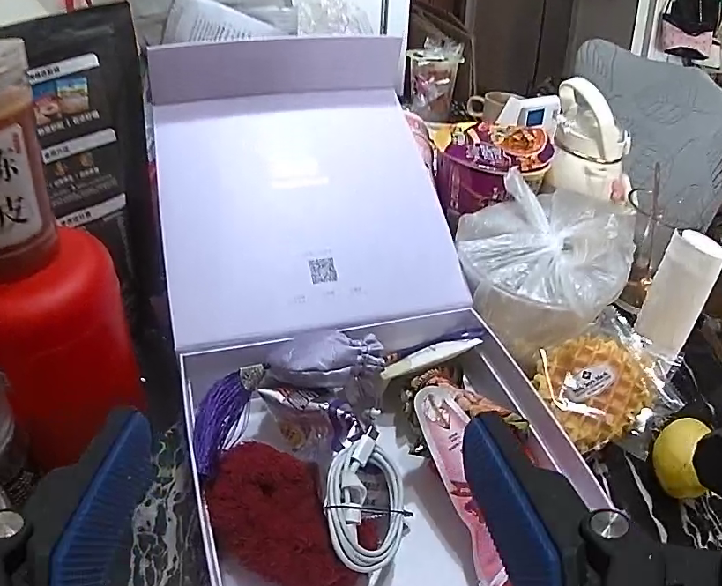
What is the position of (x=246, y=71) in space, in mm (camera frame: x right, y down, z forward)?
(-95, -189, 427)

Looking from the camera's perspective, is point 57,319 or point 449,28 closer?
point 57,319

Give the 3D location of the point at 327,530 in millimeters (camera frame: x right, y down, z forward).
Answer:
(-16, 128, 271)

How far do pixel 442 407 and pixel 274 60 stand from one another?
312 mm

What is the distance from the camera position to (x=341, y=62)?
449mm

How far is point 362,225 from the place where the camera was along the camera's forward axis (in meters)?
0.416

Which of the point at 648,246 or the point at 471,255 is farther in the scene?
the point at 648,246

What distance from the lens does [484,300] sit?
0.403 metres

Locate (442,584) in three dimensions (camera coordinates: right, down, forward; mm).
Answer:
(53, 173, 288)

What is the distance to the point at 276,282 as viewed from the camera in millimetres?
381

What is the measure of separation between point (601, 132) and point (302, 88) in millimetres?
304

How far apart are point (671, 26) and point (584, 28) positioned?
629mm

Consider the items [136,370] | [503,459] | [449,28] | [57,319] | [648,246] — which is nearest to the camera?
[503,459]

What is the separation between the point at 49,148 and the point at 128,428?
0.929 ft

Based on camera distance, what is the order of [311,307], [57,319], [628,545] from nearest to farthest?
1. [628,545]
2. [57,319]
3. [311,307]

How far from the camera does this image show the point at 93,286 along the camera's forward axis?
0.262m

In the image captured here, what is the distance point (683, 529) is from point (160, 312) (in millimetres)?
451

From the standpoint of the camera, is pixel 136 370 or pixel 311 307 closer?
pixel 136 370

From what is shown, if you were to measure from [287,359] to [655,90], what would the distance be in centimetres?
78.0

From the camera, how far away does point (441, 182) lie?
0.573m

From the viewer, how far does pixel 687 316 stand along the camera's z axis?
410 millimetres

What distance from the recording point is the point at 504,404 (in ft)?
1.235

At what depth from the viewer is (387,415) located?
1.283 ft
